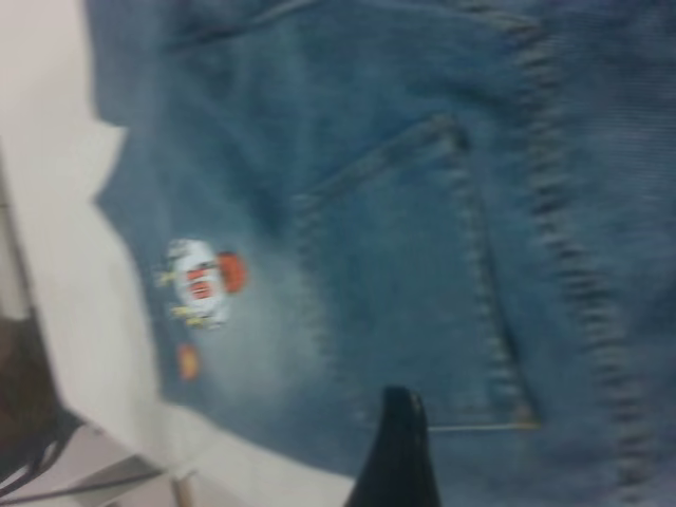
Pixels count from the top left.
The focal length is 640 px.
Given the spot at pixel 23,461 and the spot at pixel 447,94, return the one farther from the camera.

the spot at pixel 23,461

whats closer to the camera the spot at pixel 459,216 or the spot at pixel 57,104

the spot at pixel 459,216

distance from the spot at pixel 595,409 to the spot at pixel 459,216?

7.7 centimetres

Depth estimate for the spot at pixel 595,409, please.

20.3 centimetres

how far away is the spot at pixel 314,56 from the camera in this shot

25.2 centimetres

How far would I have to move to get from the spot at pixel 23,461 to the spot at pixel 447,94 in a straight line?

205.8 centimetres

